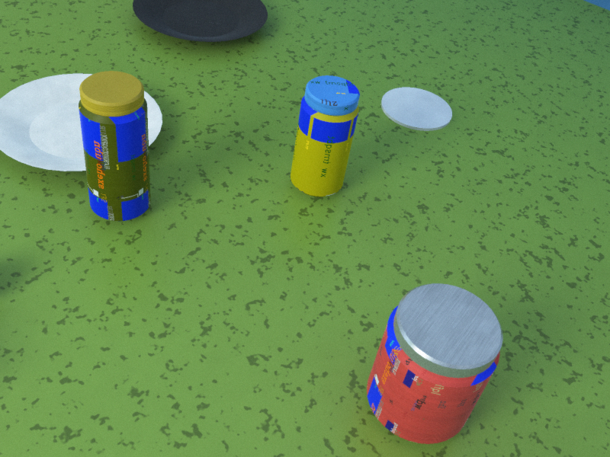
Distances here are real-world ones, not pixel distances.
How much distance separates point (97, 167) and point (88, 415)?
0.235 meters

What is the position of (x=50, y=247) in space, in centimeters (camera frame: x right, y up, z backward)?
(-24.9, -1.8, -67.0)

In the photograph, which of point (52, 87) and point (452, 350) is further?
point (52, 87)

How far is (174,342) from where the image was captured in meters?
0.608

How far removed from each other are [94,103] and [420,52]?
0.598 m

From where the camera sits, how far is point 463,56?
1.060 meters

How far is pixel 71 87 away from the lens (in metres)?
0.845

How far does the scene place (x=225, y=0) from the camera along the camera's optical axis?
1074 millimetres

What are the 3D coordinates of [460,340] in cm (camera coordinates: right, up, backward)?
(11.6, -8.3, -51.1)

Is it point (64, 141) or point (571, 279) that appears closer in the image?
point (571, 279)

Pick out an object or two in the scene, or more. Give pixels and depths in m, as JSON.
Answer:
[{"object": "jar", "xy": [115, 145], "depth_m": 0.633}, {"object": "coaster", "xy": [416, 109], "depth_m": 0.927}]

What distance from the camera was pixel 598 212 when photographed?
82.2 cm

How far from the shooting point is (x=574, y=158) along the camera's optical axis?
89.7 centimetres

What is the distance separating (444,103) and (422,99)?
0.102 feet

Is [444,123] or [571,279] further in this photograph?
[444,123]

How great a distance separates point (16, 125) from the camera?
78.3 centimetres

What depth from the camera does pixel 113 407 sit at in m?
0.555

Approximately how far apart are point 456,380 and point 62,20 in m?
0.779
